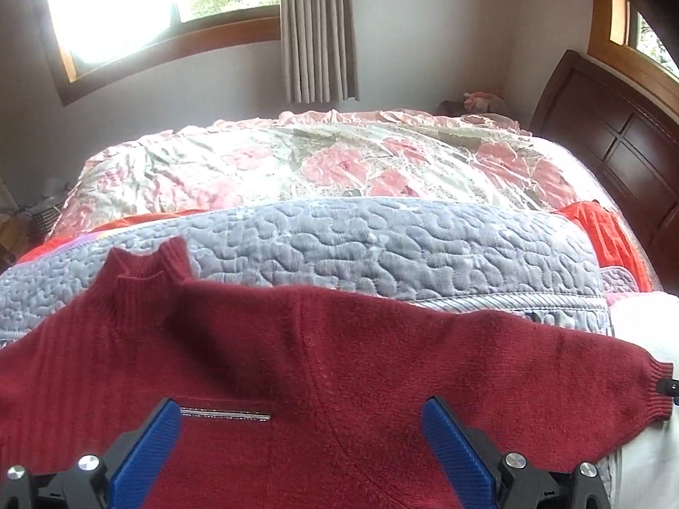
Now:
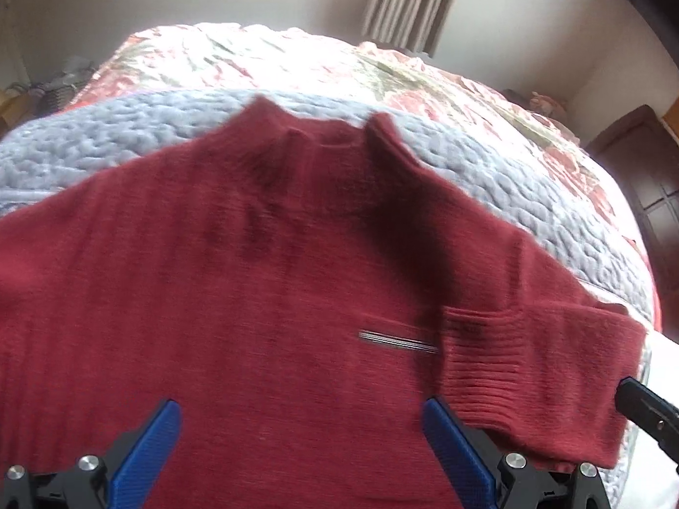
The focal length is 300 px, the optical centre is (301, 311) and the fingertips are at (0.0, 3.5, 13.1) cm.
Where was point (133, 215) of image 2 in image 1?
[61, 348]
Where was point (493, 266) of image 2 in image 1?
[262, 334]
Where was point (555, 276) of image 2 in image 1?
[367, 314]
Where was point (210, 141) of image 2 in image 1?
[90, 291]
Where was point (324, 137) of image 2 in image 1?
[148, 269]
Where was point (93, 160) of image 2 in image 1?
[44, 309]
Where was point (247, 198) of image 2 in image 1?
[109, 329]
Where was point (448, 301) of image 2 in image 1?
[230, 375]
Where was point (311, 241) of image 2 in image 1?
[142, 351]
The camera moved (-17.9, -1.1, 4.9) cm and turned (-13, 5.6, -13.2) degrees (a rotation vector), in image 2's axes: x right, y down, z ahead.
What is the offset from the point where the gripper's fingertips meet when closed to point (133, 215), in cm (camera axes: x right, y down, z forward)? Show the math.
Same point in image 1: (61, 348)
Lens distortion: too large to triangulate
Depth by eye ≈ 18.5 cm
Right of the camera ≈ -12.1 cm
Down from the camera ≈ -7.0 cm
Offset = (right, down, depth) - fingertips = (-12.1, -7.0, 18.5) - (0.0, 3.5, 13.1) = (-12.1, -10.5, 5.4) cm
Would closing now pinch that exact spot? no
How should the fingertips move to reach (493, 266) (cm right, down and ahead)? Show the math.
Same point in image 1: (262, 334)
Lens distortion: too large to triangulate
Depth by eye ≈ 17.1 cm
Right of the camera ≈ 13.0 cm
Down from the camera ≈ -3.1 cm
Offset = (right, down, depth) - fingertips = (13.0, -3.1, 17.1) - (0.0, 3.5, 13.1) = (13.0, -6.6, 4.0) cm
Would closing now pinch that exact spot? no
